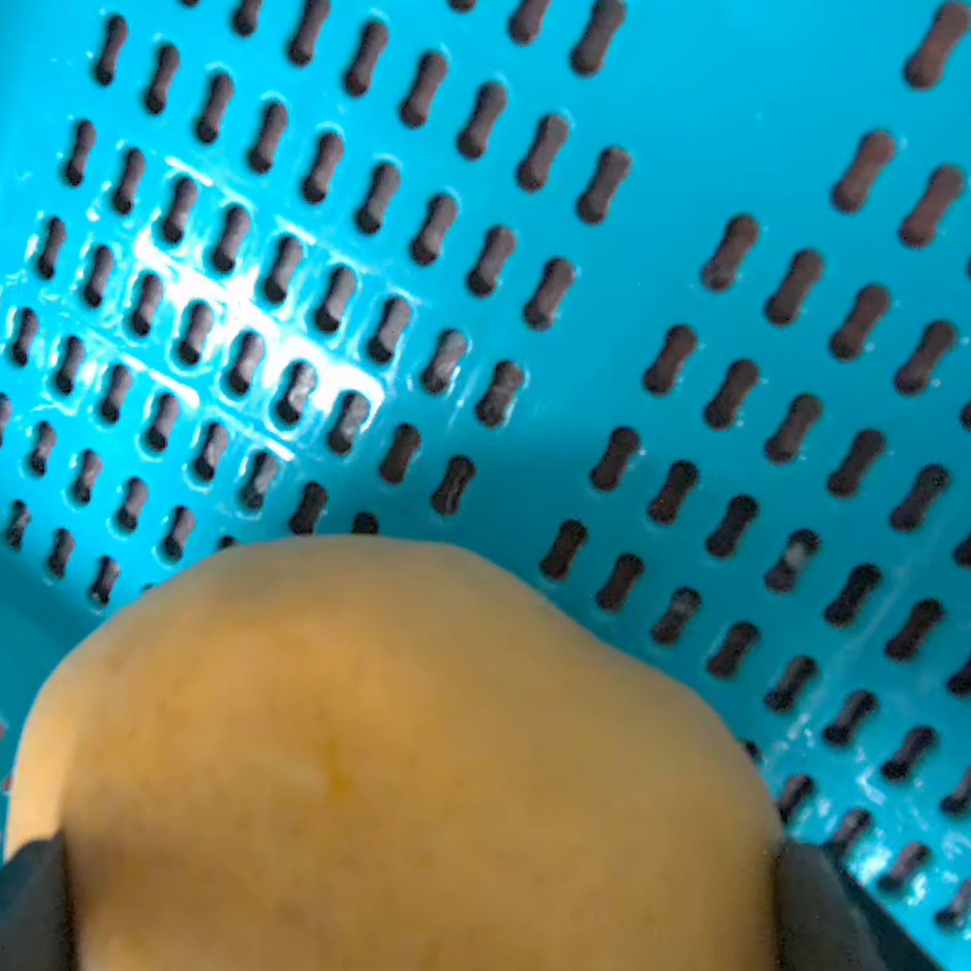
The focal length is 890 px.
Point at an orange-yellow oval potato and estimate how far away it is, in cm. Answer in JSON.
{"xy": [421, 832], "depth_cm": 8.1}
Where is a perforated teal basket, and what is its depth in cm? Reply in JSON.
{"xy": [842, 113], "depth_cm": 10.8}
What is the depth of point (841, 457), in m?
0.117
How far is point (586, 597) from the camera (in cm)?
13.0
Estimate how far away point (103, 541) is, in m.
0.150
